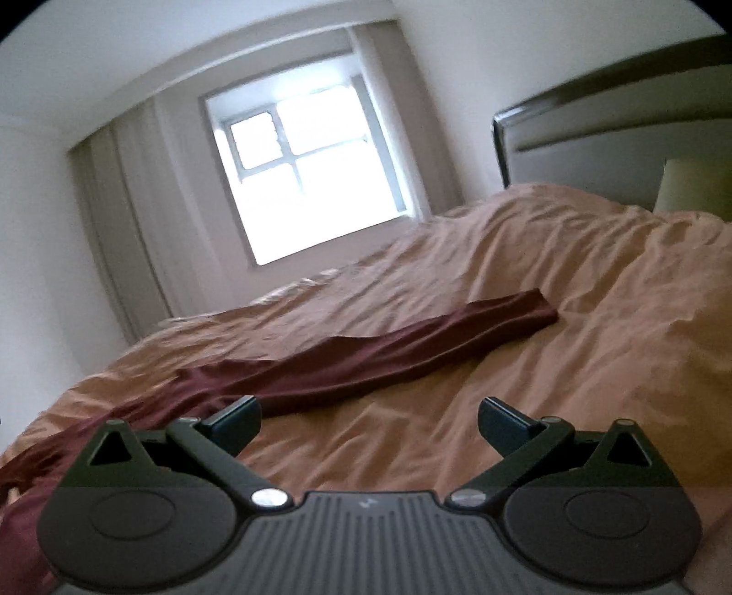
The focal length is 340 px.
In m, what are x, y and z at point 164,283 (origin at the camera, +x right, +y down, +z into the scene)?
(-1.740, -0.300, 2.536)

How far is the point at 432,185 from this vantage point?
2.727 metres

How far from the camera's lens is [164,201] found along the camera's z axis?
2388 millimetres

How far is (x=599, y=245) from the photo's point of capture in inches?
16.50

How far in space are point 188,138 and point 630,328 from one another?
3.207m

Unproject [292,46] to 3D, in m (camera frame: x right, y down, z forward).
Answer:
(-0.689, -2.472, 2.312)

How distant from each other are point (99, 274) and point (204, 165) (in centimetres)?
134.5

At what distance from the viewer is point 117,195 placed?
224.8cm

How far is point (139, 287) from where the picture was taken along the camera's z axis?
2477 millimetres

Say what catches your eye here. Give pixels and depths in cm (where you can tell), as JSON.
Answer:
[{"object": "dark padded headboard", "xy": [617, 137], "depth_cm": 84.3}, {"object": "duvet", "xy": [594, 359], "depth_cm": 24.0}, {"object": "pale pillow", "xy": [686, 187]}]

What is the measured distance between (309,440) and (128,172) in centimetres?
312.5

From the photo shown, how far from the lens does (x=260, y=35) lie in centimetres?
201.9

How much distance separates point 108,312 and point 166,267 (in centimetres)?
66.7

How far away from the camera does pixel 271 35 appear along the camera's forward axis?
2.040m

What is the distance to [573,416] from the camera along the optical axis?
0.197m

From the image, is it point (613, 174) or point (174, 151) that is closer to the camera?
point (613, 174)

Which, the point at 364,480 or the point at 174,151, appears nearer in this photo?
the point at 364,480

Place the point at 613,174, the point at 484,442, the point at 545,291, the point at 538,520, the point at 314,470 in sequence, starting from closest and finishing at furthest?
the point at 538,520
the point at 484,442
the point at 314,470
the point at 545,291
the point at 613,174
